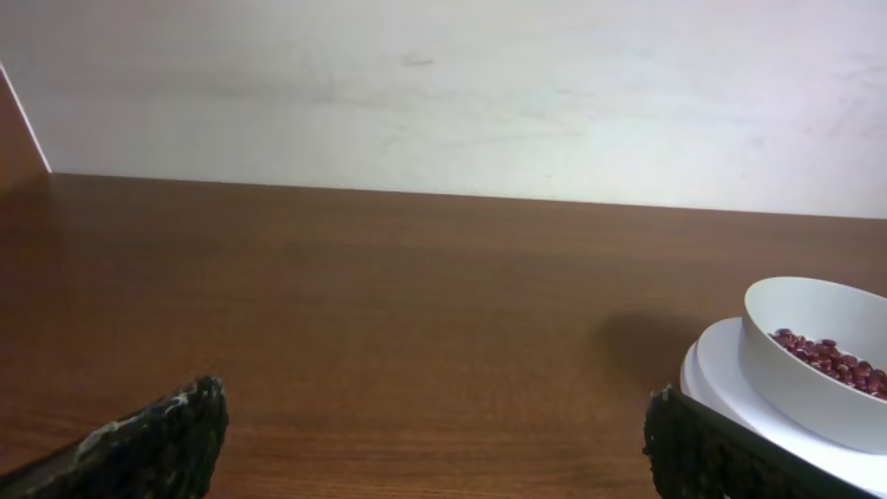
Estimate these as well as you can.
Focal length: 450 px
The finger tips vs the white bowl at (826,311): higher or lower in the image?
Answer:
lower
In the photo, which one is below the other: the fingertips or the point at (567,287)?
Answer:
the fingertips
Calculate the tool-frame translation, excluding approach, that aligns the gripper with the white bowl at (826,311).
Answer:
26.7 centimetres to the right, 10.2 centimetres down
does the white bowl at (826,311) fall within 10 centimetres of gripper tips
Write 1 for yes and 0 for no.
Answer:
0
